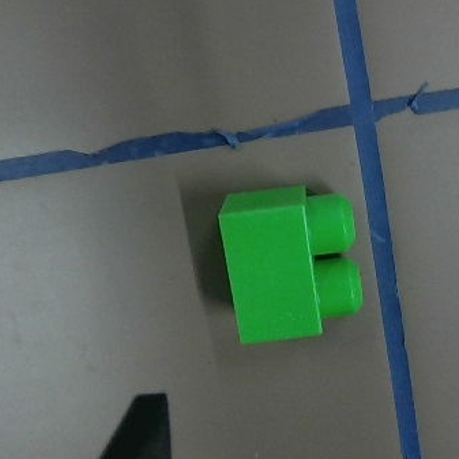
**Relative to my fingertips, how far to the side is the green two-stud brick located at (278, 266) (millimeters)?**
27 left

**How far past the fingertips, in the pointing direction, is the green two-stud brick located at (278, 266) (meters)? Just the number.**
0.115

